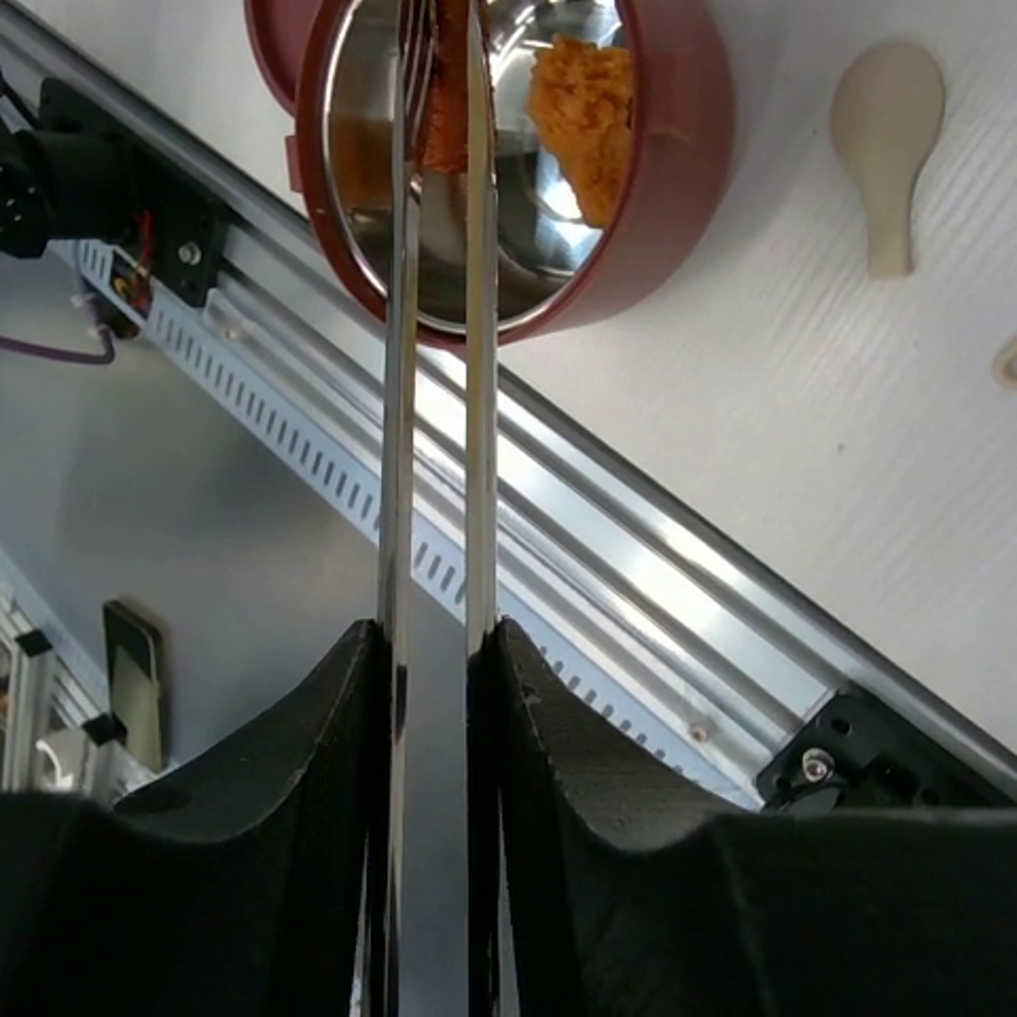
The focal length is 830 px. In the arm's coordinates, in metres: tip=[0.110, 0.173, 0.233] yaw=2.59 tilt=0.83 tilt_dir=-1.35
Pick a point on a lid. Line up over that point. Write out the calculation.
Lid: at (282, 58)
Spot straight below the gripper: (798, 422)
Error right in the image ~ -0.274 m
Error up in the image ~ 0.157 m
Image right, in the arm's axes = (cos(yaw), sin(yaw)) = (cos(2.59), sin(2.59)) = (-0.852, 0.524)
Image up, in the arm's axes = (-sin(yaw), cos(yaw)) = (-0.524, -0.852)
Move = error right * image right + error up * image up = -0.274 * (-0.852, 0.524) + 0.157 * (-0.524, -0.852) = (0.151, -0.277) m
Target = tip + move = (0.110, 0.173) + (0.151, -0.277) = (0.261, -0.104) m
Length of the move = sqrt(0.151**2 + (-0.277)**2) = 0.315 m
Already lined up (within 0.02 m)? 0.315 >= 0.02, so no
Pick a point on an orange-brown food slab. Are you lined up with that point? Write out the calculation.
Orange-brown food slab: at (579, 104)
Spot straight below the gripper: (798, 422)
Error right in the image ~ -0.082 m
Error up in the image ~ 0.115 m
Image right, in the arm's axes = (cos(yaw), sin(yaw)) = (cos(2.59), sin(2.59)) = (-0.852, 0.524)
Image up, in the arm's axes = (-sin(yaw), cos(yaw)) = (-0.524, -0.852)
Move = error right * image right + error up * image up = -0.082 * (-0.852, 0.524) + 0.115 * (-0.524, -0.852) = (0.010, -0.141) m
Target = tip + move = (0.110, 0.173) + (0.010, -0.141) = (0.120, 0.032) m
Length of the move = sqrt(0.010**2 + (-0.141)**2) = 0.141 m
Lined up (within 0.02 m)? 0.141 >= 0.02, so no
